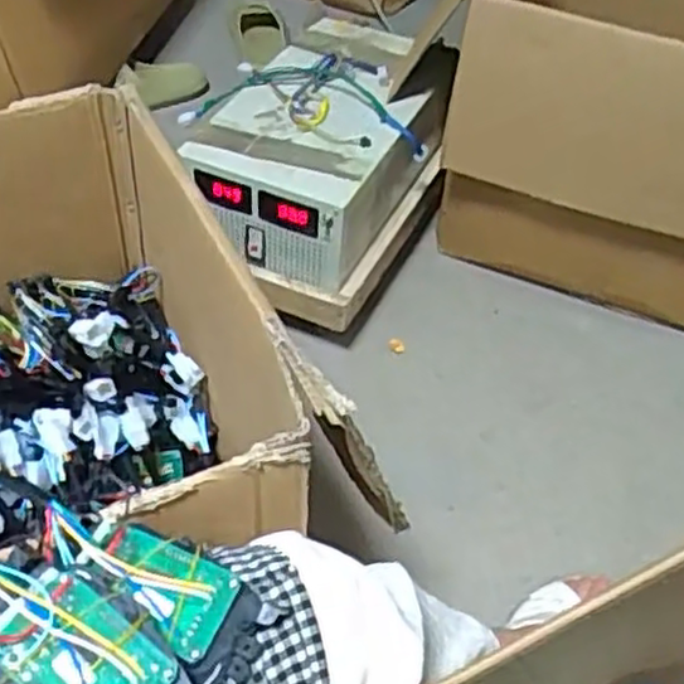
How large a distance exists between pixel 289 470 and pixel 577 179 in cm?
64.0

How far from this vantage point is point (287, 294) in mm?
1071

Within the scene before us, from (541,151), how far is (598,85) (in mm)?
131

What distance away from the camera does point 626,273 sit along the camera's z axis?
3.680 feet

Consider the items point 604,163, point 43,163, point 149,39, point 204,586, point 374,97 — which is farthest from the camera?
point 149,39

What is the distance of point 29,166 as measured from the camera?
781 millimetres

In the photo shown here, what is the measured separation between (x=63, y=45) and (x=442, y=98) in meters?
0.500

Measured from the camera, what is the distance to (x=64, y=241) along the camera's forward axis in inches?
33.38

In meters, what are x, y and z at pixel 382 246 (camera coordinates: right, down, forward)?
(0.052, -0.127, 1.163)

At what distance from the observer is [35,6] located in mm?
1079

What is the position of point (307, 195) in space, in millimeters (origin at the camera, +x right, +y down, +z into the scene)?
(-39, -164, 985)

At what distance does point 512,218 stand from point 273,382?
377 millimetres

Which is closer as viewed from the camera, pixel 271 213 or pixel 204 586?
pixel 204 586

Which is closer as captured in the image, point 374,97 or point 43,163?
point 43,163

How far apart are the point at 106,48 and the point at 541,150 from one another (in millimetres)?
588

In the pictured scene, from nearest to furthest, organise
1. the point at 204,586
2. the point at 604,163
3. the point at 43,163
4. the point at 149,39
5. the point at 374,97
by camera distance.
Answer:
the point at 204,586
the point at 43,163
the point at 604,163
the point at 374,97
the point at 149,39

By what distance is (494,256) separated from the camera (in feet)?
3.941

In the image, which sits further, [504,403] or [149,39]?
[149,39]

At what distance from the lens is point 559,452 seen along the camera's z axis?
1.078 metres

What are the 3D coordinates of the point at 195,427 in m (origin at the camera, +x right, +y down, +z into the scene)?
(-0.131, 0.076, 0.789)

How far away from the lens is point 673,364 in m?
1.157

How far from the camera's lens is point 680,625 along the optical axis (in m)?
0.595

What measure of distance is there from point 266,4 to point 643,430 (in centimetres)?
102.4
